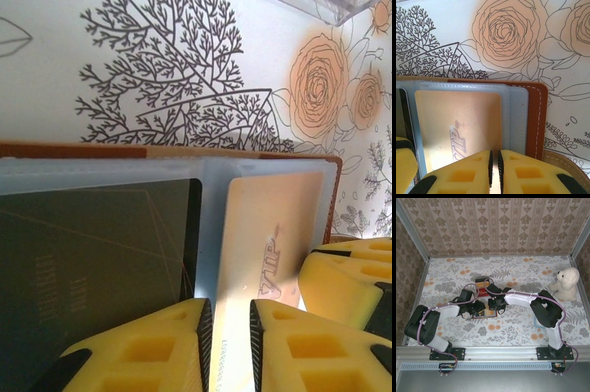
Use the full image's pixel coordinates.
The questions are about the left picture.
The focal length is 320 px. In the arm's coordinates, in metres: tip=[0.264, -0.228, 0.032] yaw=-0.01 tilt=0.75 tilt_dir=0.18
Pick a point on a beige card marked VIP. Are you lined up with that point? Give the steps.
Beige card marked VIP: at (267, 237)
Going straight down, the gripper lands at: (214, 301)
Error right in the picture ≈ 0.024 m
Error up in the picture ≈ 0.014 m
Picture right, in the arm's axes = (cos(yaw), sin(yaw)) = (cos(-0.01), sin(-0.01)) = (1.000, -0.010)
Picture up, in the arm's axes = (-sin(yaw), cos(yaw)) = (0.010, 1.000)
Move = error right · picture right + error up · picture up = 0.024 · (1.000, -0.010) + 0.014 · (0.010, 1.000) = (0.024, 0.014) m
Target = tip + move = (0.264, -0.228) + (0.024, 0.014) = (0.288, -0.214) m
Length of the move = √(0.024² + 0.014²) = 0.028 m
Lined up (within 0.02 m)? 0.028 ≥ 0.02, so no
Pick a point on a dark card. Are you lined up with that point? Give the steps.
Dark card: at (75, 261)
Going straight down, the gripper lands at: (214, 301)
Error right in the picture ≈ -0.038 m
Error up in the picture ≈ 0.030 m
Picture right, in the arm's axes = (cos(yaw), sin(yaw)) = (cos(-0.01), sin(-0.01)) = (1.000, -0.010)
Picture up, in the arm's axes = (-sin(yaw), cos(yaw)) = (0.010, 1.000)
Move = error right · picture right + error up · picture up = -0.038 · (1.000, -0.010) + 0.030 · (0.010, 1.000) = (-0.038, 0.030) m
Target = tip + move = (0.264, -0.228) + (-0.038, 0.030) = (0.226, -0.198) m
Length of the move = √((-0.038)² + 0.030²) = 0.048 m
Lined up (within 0.02 m)? 0.048 ≥ 0.02, so no
